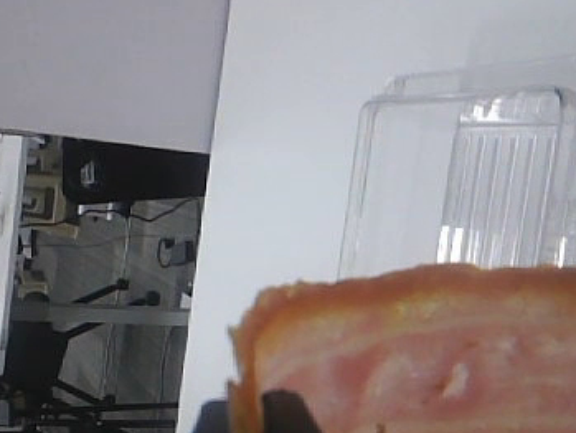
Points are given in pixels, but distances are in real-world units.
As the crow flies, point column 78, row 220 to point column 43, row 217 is 1.24 m.
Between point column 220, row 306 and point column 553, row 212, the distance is 0.41 m.
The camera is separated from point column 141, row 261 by 3.39 m.
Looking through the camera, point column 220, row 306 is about 0.66 m away.
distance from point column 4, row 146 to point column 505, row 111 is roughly 2.21 m
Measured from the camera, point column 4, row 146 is 2.38 m away.
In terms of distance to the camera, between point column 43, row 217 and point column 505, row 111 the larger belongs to point column 43, row 217.
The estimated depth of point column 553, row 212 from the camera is 0.28 m.
